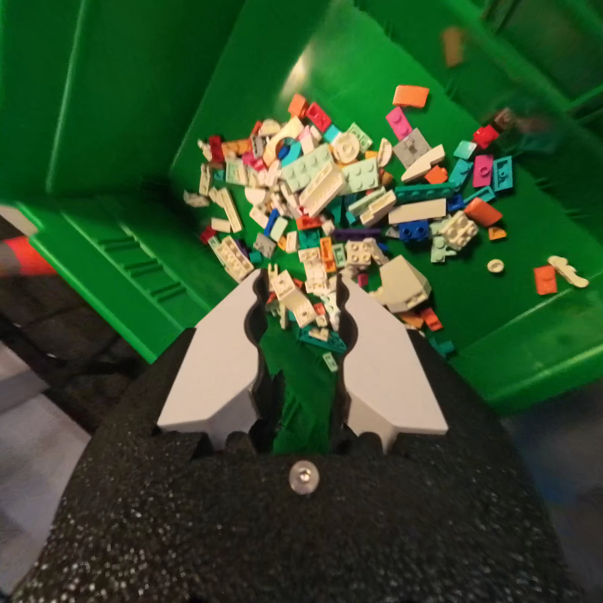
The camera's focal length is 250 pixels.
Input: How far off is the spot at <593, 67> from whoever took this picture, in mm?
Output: 77 millimetres
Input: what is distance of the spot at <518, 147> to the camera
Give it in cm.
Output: 12.9 centimetres
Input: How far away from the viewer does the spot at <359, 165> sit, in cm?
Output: 15.5 centimetres
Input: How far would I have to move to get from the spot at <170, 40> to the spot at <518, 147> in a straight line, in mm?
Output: 197 millimetres
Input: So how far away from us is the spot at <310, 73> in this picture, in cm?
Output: 15.6 centimetres
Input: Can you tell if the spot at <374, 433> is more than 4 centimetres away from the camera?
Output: yep
